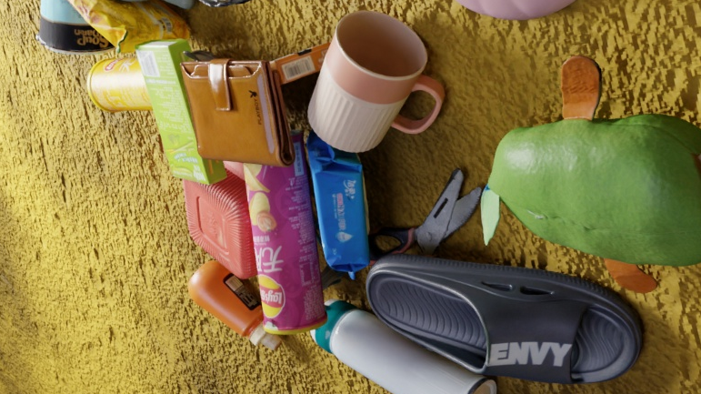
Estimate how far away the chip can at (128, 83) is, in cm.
102.4
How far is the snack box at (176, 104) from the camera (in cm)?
90.9
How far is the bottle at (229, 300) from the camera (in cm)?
113.0
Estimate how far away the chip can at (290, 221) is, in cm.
89.4
